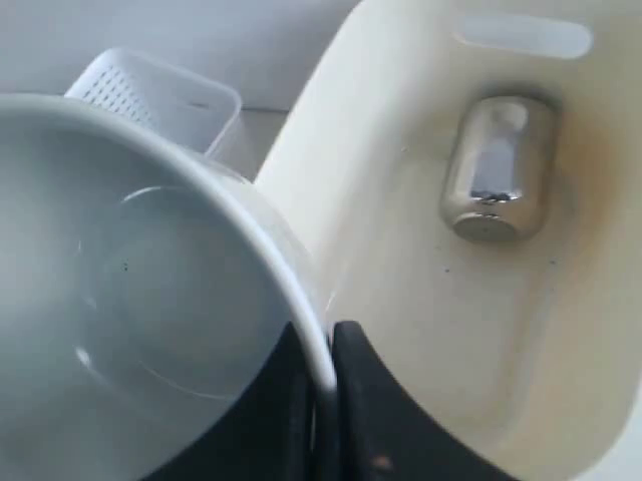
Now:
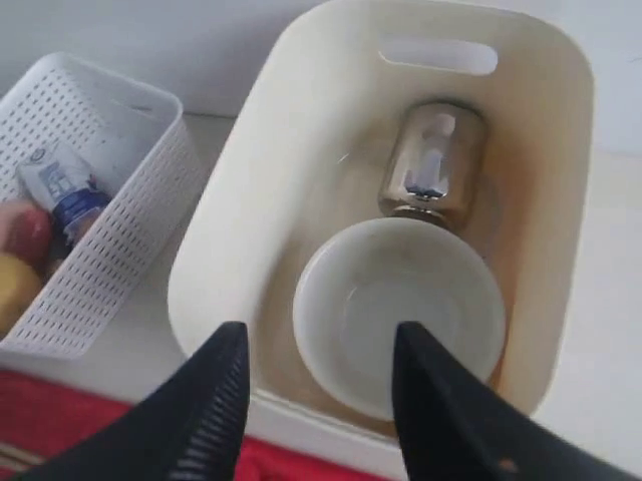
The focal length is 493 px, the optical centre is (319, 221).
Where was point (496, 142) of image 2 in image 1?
[572, 140]
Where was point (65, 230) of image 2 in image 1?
hidden
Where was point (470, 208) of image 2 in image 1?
[543, 211]
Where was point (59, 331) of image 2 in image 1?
hidden
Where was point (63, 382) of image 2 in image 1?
hidden
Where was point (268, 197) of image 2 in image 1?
[326, 197]
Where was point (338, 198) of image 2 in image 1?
[396, 198]
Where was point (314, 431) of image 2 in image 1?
hidden
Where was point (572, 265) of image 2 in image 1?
out of view
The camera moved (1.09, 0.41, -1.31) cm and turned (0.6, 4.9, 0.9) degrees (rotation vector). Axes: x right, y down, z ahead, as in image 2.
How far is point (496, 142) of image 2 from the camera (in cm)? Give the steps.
In image 1: (572, 140)
Lens distortion: small
With the camera's turn undone = (572, 140) rotated by (-0.6, -4.9, -0.9) degrees = (519, 145)
Shift in x = 519 − 496 = 23 px
Pixels from centre = 519 − 319 = 200 px
Depth = (focal length × move right − pixels from centre × move ahead) ÷ shift = (493 × 1.09 − 200 × (-1.31)) ÷ 23 = (537.37 − (-262)) ÷ 23 = 799.37 ÷ 23 = 34.8 cm
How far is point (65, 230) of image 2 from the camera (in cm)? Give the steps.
In image 1: hidden, so can't triangulate
Depth by eye ≈ 37.3 cm
